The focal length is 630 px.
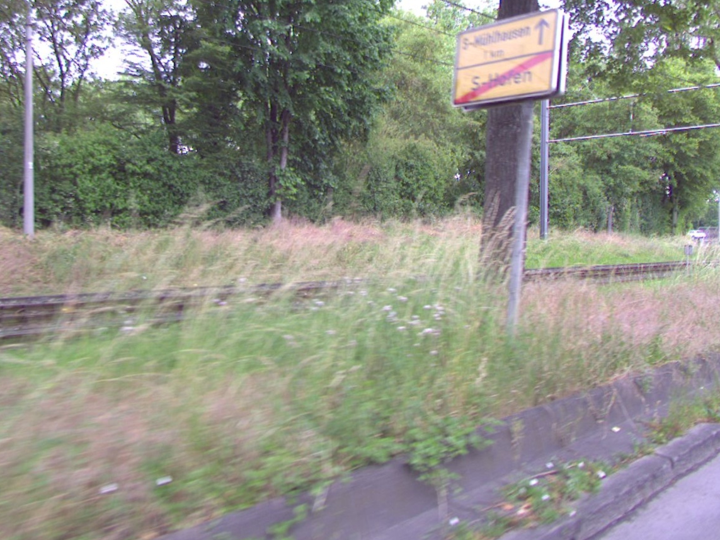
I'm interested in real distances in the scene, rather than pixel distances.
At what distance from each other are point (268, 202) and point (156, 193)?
3.80 metres

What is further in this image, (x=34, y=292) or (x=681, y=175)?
(x=681, y=175)

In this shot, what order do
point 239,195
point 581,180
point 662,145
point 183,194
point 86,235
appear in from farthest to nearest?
point 662,145 → point 581,180 → point 239,195 → point 183,194 → point 86,235

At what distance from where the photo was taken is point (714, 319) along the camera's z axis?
6.72 m

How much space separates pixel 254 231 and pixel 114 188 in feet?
15.4

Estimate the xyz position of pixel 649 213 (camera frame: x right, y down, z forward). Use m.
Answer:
(20.86, -4.04, 47.96)

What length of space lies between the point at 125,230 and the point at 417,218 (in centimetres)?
1402

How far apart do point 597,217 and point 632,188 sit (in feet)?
9.77

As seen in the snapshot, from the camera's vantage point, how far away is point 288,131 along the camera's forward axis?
68.7ft

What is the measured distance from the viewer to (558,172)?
119 ft

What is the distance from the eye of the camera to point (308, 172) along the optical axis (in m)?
22.7

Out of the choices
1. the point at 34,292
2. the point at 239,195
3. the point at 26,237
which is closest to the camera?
the point at 34,292

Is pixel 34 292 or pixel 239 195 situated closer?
pixel 34 292

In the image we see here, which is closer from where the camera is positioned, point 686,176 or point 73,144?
point 73,144

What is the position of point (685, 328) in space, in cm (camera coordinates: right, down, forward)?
(302, 51, 627)

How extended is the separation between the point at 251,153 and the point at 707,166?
3927 centimetres

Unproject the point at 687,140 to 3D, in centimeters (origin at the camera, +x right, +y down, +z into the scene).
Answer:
(2280, -888, 4631)

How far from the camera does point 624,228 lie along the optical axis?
43845 millimetres

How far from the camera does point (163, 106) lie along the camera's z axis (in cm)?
1929

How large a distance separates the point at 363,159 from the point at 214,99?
7406 mm

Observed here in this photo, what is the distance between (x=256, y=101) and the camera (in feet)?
63.3

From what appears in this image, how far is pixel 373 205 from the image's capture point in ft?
82.3

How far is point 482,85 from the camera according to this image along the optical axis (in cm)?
500
